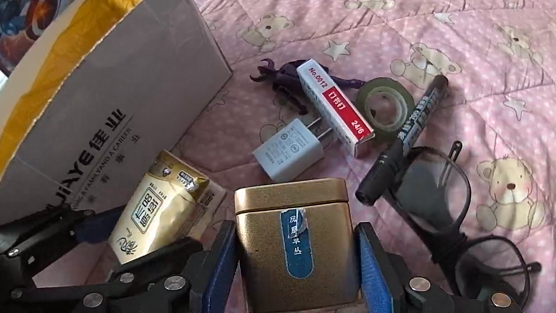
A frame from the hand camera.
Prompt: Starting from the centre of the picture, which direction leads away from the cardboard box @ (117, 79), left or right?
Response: right

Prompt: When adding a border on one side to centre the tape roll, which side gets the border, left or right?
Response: right

